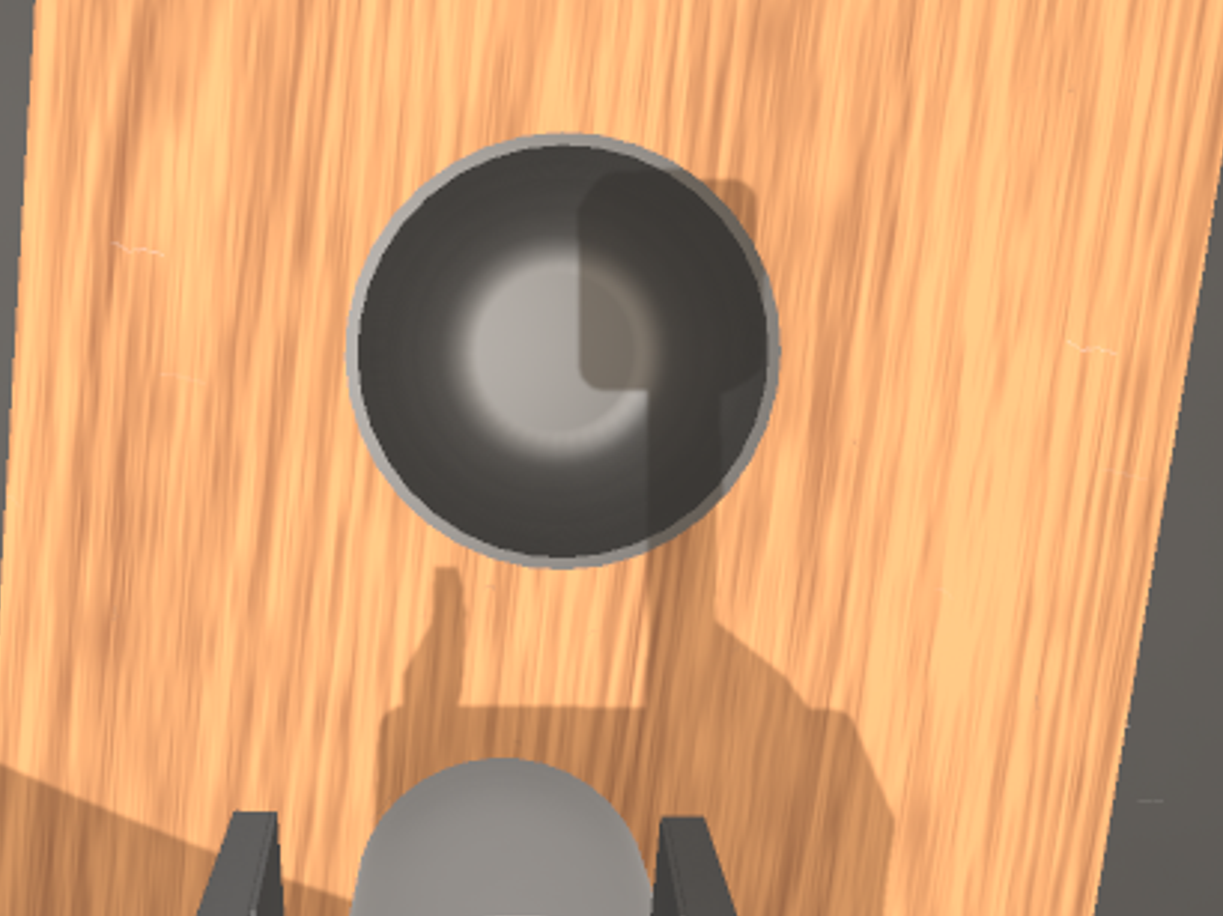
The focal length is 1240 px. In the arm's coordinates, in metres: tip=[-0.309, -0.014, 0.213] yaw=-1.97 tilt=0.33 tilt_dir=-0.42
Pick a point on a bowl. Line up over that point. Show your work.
Bowl: pixel (562, 350)
Spot straight below the gripper: (466, 580)
Gap right in the image ≈ 0.025 m
Gap up in the image ≈ 0.064 m
Image right, in the arm's axes = (cos(yaw), sin(yaw)) = (cos(-1.97), sin(-1.97)) = (-0.389, -0.921)
Image up, in the arm's axes = (-sin(yaw), cos(yaw)) = (0.921, -0.389)
Move = gap right · image right + gap up · image up = 0.025 · (-0.389, -0.921) + 0.064 · (0.921, -0.389) = (0.049, -0.048) m
Goal = tip + move = (-0.309, -0.014) + (0.049, -0.048) = (-0.260, -0.062) m
Length of the move = √(0.049² + (-0.048)²) = 0.069 m
Lined up to begin with (within 0.02 m)? 0.069 ≥ 0.02, so no
